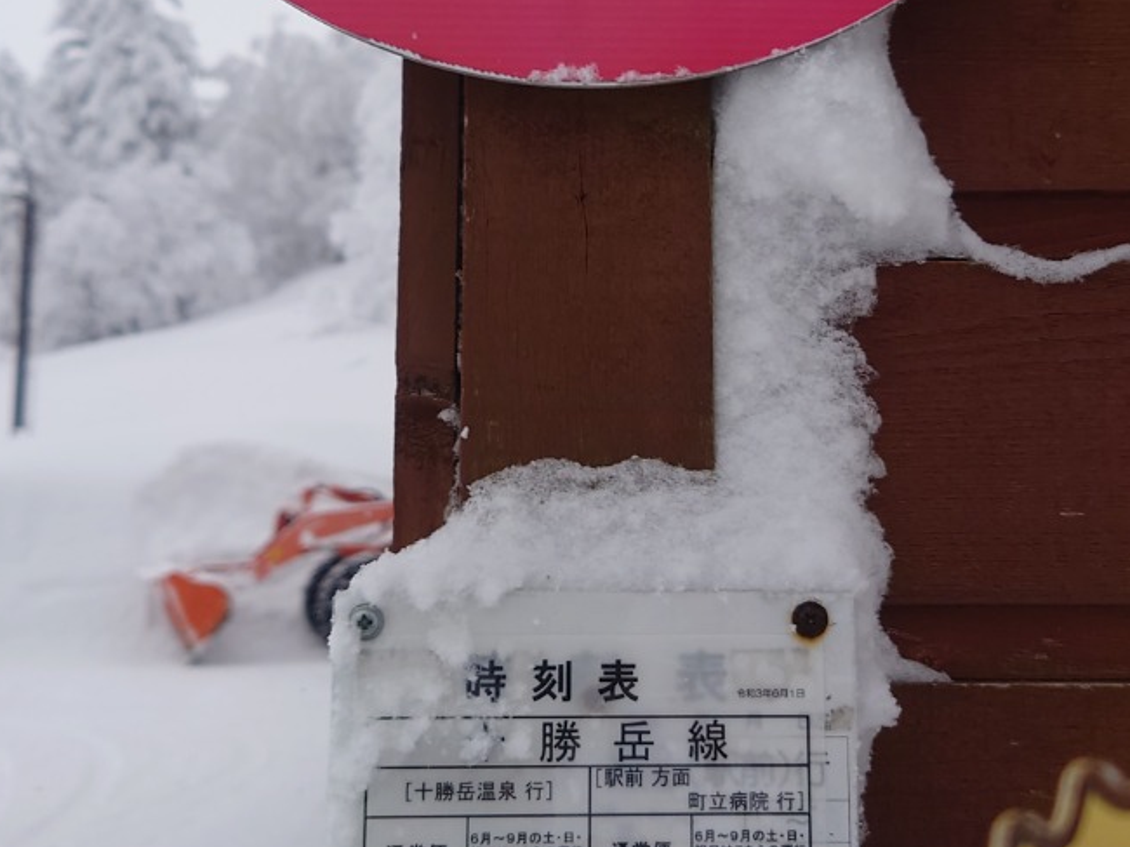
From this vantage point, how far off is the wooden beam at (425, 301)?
The camera is 77.8 centimetres from the wooden beam at (425, 301).

